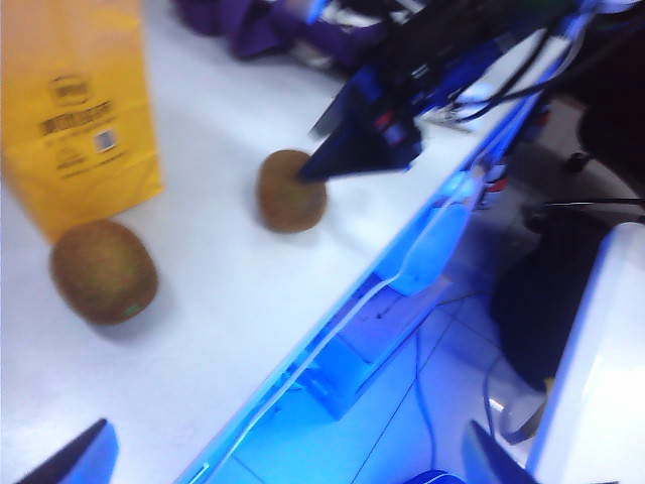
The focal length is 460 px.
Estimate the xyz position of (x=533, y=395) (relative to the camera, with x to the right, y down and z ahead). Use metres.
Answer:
(0.496, 0.373, 1.127)

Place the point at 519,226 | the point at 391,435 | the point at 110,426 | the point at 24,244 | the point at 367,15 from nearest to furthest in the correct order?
the point at 110,426 < the point at 24,244 < the point at 367,15 < the point at 391,435 < the point at 519,226

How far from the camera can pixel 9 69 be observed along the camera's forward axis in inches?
9.50

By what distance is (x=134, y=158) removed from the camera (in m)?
0.342

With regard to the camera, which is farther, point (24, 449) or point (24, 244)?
point (24, 244)

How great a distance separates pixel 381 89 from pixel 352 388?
676mm

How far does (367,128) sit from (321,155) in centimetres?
4.0

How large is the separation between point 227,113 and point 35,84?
0.215 metres

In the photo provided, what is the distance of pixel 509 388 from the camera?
3.702ft

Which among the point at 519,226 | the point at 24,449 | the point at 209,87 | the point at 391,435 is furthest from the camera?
the point at 519,226

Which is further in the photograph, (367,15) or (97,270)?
(367,15)

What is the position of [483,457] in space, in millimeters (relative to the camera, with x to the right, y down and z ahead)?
(27, 38, 82)

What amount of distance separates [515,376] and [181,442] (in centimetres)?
105.0

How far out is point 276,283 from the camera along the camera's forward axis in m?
0.354

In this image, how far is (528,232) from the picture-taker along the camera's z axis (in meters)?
1.431

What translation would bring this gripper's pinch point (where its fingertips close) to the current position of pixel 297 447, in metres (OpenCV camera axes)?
(-0.061, 0.392, 0.873)

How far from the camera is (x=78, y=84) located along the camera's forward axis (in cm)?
27.4

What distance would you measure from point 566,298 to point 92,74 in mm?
1000

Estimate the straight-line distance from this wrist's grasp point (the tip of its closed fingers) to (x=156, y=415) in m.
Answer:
0.226

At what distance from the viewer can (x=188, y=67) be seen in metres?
0.491

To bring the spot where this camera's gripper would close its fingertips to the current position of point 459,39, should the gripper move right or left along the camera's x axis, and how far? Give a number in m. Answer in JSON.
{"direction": "right", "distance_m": 0.088}

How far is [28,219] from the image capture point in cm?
35.1

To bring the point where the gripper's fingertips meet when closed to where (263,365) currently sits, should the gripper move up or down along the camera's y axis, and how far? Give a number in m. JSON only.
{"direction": "down", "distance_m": 0.046}

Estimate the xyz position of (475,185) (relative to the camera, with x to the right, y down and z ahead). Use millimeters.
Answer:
(196, -79, 625)

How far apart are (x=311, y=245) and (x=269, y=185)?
2.47 inches

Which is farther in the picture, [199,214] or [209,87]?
[209,87]

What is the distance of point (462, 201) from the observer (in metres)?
0.616
